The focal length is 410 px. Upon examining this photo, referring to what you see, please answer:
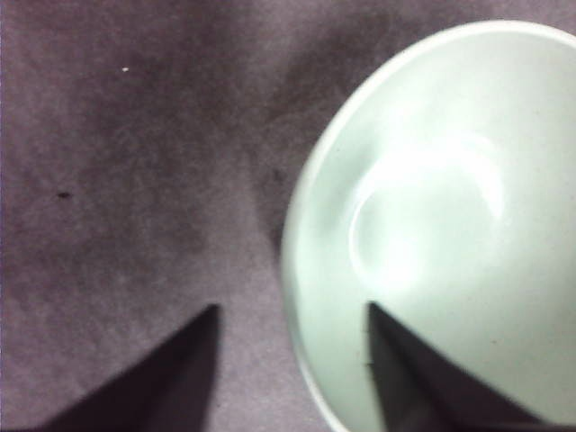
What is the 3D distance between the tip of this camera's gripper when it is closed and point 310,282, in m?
0.013

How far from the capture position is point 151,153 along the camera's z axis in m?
0.145

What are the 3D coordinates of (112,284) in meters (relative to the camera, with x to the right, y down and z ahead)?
(-0.064, 0.024, 0.144)

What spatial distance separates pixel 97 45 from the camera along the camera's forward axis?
138mm

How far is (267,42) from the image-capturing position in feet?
0.498

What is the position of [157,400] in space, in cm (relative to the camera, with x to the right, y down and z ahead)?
(-2.6, 3.6, 7.9)

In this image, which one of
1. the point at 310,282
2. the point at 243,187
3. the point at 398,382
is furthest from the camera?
the point at 243,187

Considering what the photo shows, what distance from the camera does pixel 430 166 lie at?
0.527ft

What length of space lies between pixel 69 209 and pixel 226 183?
5.3cm

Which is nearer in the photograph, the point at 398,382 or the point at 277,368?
the point at 398,382

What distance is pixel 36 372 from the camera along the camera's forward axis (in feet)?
0.461

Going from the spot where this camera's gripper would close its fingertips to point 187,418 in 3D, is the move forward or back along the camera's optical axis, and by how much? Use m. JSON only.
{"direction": "back", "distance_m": 0.028}

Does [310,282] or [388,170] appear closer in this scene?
[310,282]

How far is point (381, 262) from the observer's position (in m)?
0.160

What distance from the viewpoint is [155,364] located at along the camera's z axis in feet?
0.286

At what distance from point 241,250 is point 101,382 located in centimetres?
6.7

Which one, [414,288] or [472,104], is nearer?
[472,104]

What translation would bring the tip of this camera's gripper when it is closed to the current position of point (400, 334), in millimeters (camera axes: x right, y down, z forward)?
(25, -1, -25)

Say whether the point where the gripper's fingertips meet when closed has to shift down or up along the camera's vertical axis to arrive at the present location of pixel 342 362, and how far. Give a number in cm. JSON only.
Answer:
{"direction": "down", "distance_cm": 1.8}

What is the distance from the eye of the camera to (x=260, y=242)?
0.156 metres

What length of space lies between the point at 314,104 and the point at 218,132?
39mm

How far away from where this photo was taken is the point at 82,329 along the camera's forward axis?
0.469ft

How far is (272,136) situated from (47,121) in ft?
0.249

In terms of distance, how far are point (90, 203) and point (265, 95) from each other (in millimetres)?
73

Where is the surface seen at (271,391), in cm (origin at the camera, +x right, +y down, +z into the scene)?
(-0.9, 6.9, 16.1)

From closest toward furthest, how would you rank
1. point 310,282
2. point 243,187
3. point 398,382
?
point 398,382 < point 310,282 < point 243,187
